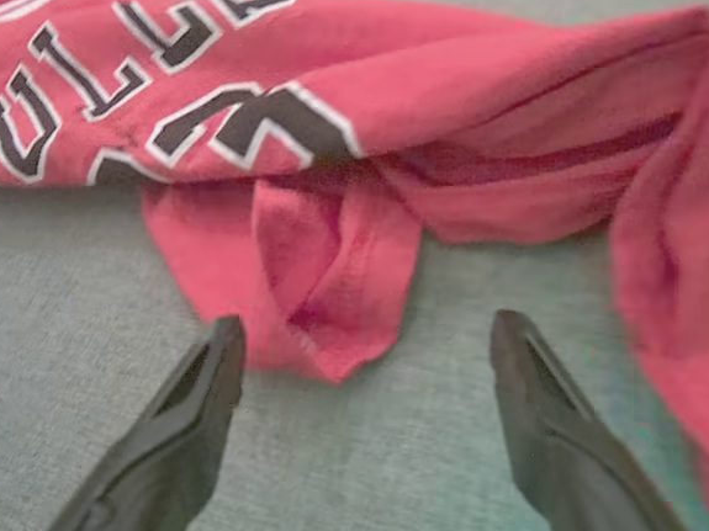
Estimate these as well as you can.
Figure out whether the spot at pixel x=337, y=201 or the spot at pixel x=20, y=83 is nearer the camera. Answer: It's the spot at pixel x=337, y=201.
quick q: the spot at pixel x=407, y=367 under 100 millimetres from the cam? Reply YES or NO. Answer: NO
How far do you reckon the spot at pixel x=95, y=453 is from the spot at pixel x=101, y=126? Roughly is fine. Answer: Approximately 106 millimetres.
distance from camera to the spot at pixel x=95, y=453? Roughly is fine. Answer: Roughly 164 millimetres.
Is the spot at pixel x=101, y=126 located more distant from the camera compared to the spot at pixel x=349, y=368? Reply YES or NO. Answer: YES
